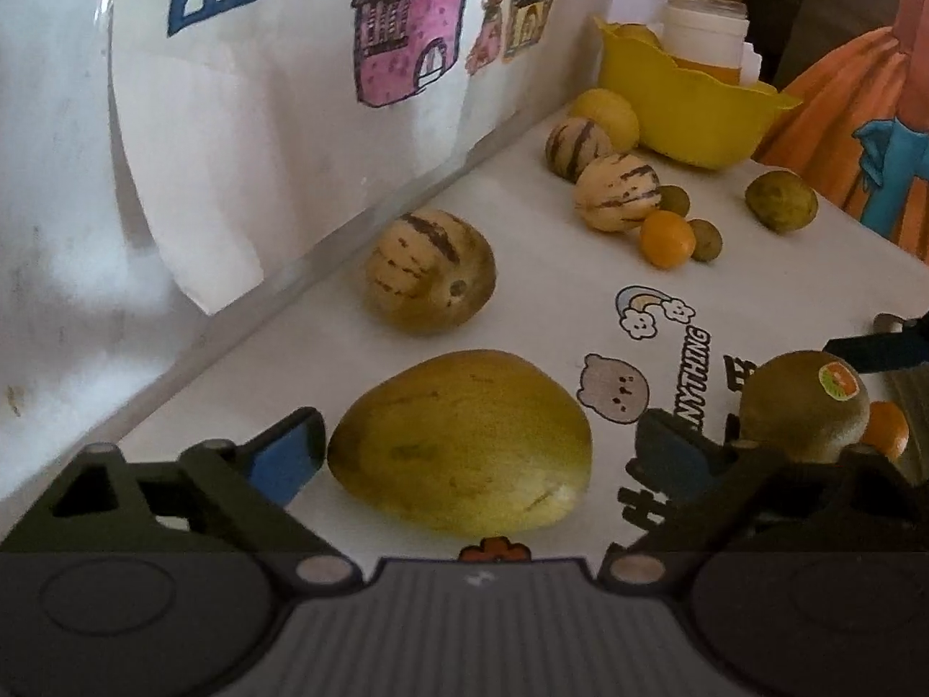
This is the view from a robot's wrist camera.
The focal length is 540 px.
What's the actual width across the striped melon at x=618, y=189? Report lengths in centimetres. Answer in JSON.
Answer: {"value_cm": 5.3}
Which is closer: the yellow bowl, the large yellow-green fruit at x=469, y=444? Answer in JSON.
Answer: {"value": "large yellow-green fruit"}
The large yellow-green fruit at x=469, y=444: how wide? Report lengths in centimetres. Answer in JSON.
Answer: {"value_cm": 6.7}
